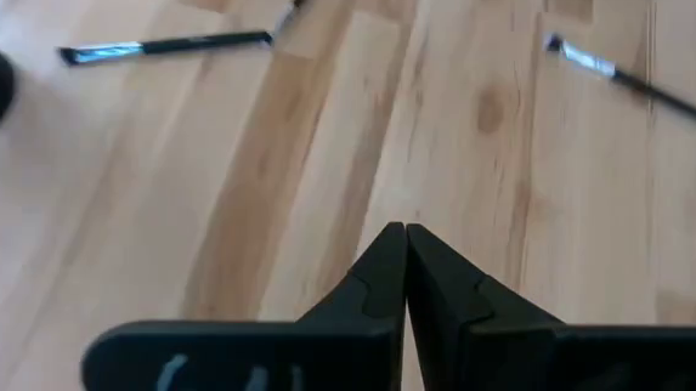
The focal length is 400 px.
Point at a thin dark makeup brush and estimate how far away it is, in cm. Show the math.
Location: (86, 55)
Opposite edges: (63, 57), (269, 36)
Apparent size = √((269 - 63)² + (57 - 36)²) = 207 px
Real size ≈ 13.2 cm
Distance = focal length × real size / apparent size = 400 × 13.2 / 207 = 25.5 cm
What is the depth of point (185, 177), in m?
0.236
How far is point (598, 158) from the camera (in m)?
0.262
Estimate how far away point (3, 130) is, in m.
0.236
